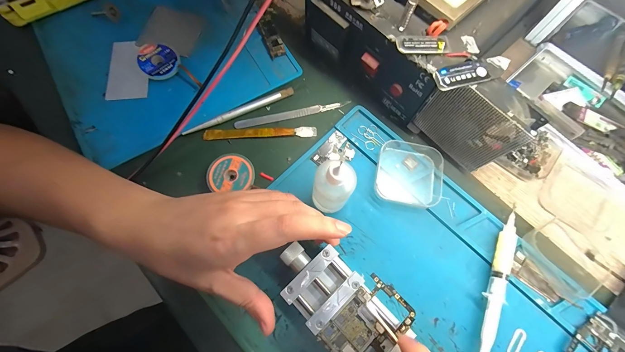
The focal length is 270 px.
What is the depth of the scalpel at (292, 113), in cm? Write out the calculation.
Endpoints: (233, 125), (350, 102)
True size ≈ 13.2 cm
Size in the image = √((350 − 233)² + (125 − 102)²) = 119 px
Distance from the camera = focal length × true size ÷ size in the image = 270 × 13.2 ÷ 119 = 29.9 cm
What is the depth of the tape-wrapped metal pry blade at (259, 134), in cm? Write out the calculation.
Endpoints: (203, 135), (316, 131)
True size ≈ 12.2 cm
Size in the image = √((316 − 203)² + (135 − 131)²) = 113 px
Distance from the camera = focal length × true size ÷ size in the image = 270 × 12.2 ÷ 113 = 29.2 cm
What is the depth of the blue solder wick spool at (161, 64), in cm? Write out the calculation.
Endpoints: (136, 61), (180, 61)
True size ≈ 4.9 cm
Size in the image = 180 − 136 = 44 px
Distance from the camera = focal length × true size ÷ size in the image = 270 × 4.9 ÷ 44 = 30.1 cm
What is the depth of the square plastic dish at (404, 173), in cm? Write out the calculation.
Endpoints: (375, 174), (443, 173)
True size ≈ 6.8 cm
Size in the image = √((443 − 375)² + (174 − 173)²) = 68 px
Distance from the camera = focal length × true size ÷ size in the image = 270 × 6.8 ÷ 68 = 27.0 cm
